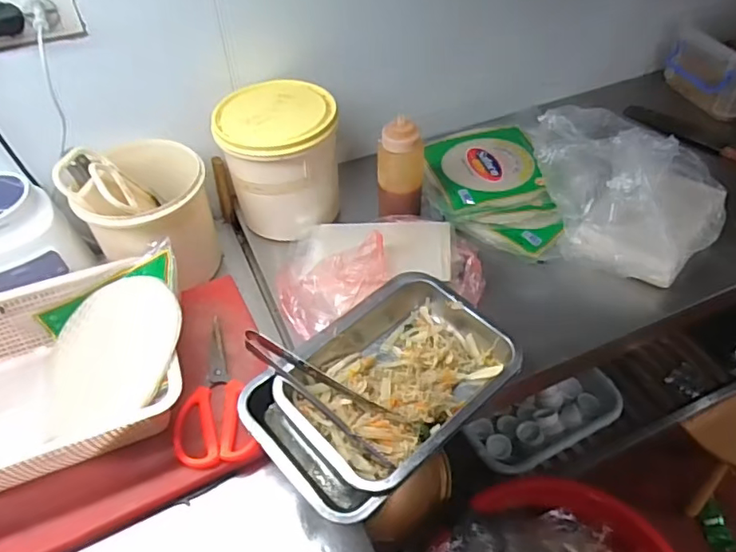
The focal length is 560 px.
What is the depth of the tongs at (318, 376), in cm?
64.2
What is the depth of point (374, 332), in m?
0.649
